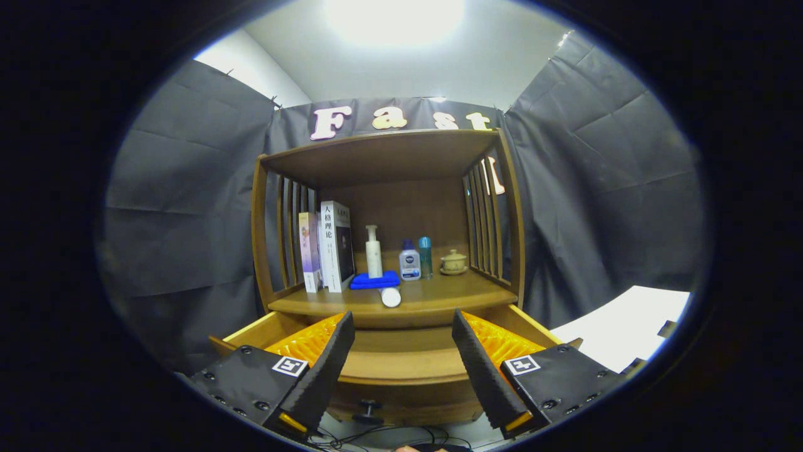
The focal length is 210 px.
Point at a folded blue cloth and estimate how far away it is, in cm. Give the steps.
Pixel: (374, 280)
Opposite edges: (351, 283), (399, 278)
Apparent span = sqrt((399 - 351)^2 + (283 - 278)^2) = 48 px
Actual span ≈ 13.2 cm
Depth = focal length * actual span / apparent span = 210 * 13.2 / 48 = 57.8 cm
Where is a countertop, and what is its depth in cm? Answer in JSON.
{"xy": [433, 295], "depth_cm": 43.9}
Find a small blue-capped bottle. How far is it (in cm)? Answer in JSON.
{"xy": [409, 263], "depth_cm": 59.3}
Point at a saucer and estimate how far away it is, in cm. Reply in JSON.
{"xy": [453, 273], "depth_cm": 60.0}
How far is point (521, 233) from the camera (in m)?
0.35
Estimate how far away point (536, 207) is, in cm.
102.0
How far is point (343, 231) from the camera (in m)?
0.58
